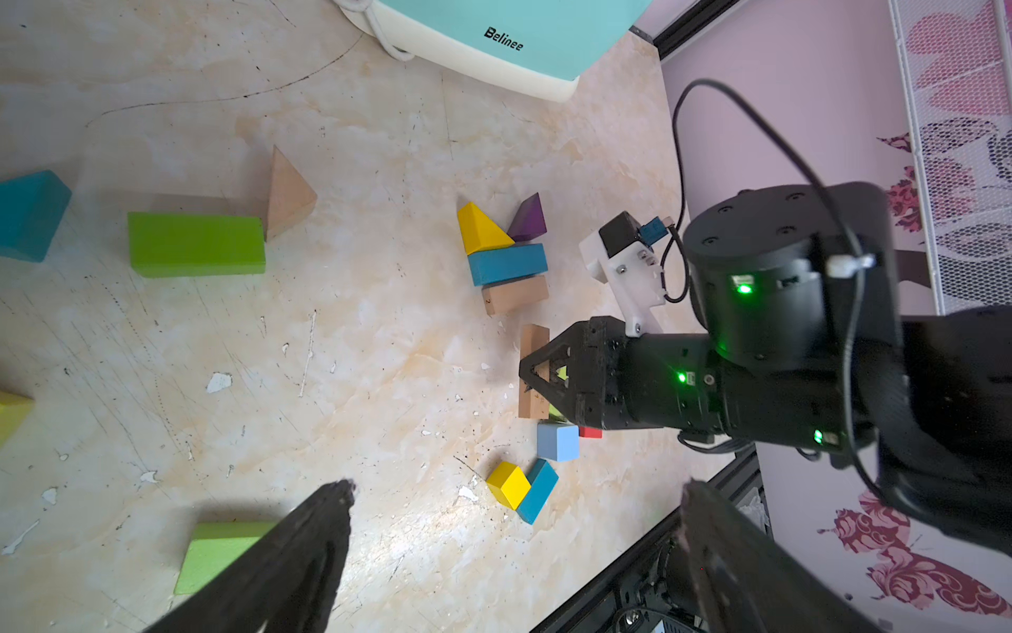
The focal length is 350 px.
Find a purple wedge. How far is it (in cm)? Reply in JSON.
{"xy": [527, 215], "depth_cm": 36.7}
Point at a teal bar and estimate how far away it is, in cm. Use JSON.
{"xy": [507, 262], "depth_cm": 35.7}
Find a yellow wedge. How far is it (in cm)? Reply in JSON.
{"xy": [481, 228], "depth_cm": 32.8}
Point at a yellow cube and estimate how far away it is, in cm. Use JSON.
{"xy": [507, 481], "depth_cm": 31.0}
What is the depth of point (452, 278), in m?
0.34
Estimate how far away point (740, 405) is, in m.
0.19
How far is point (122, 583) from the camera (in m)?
0.19
